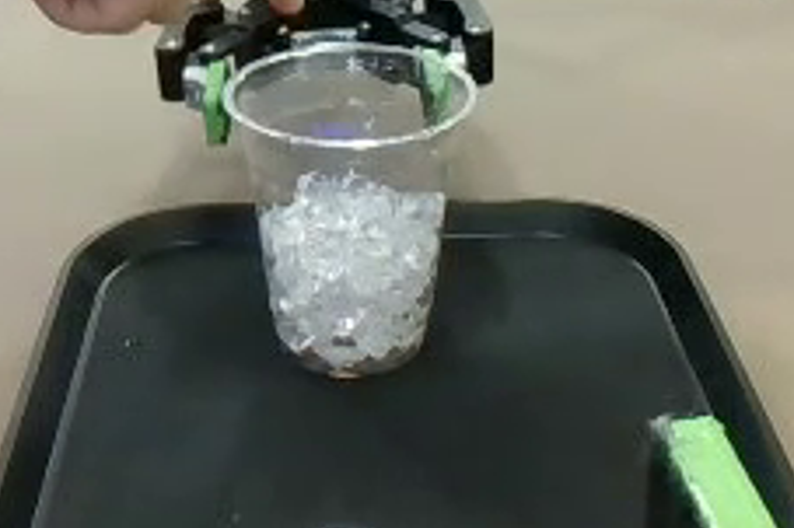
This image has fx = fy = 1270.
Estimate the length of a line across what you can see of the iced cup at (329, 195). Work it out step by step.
Actual size ≈ 12.7 cm
Endpoints: (296, 353), (361, 45)
Size in the image = √((361 − 296)² + (353 − 45)²) = 315 px
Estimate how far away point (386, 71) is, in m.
0.516
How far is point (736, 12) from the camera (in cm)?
82.8
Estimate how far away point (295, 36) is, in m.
0.573
